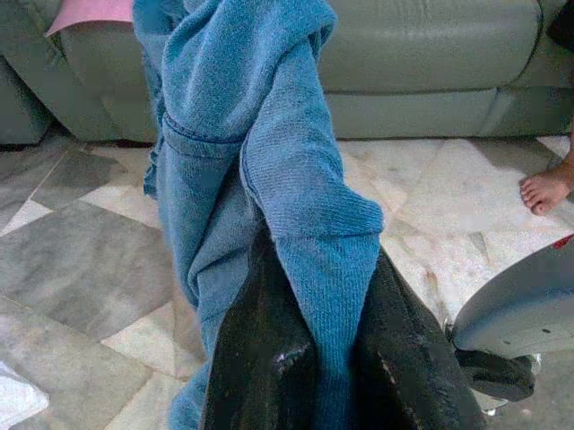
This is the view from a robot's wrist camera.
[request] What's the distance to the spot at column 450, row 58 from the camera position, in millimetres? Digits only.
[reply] 880
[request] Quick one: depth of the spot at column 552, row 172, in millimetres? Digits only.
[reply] 1043
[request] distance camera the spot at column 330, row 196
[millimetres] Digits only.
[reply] 63
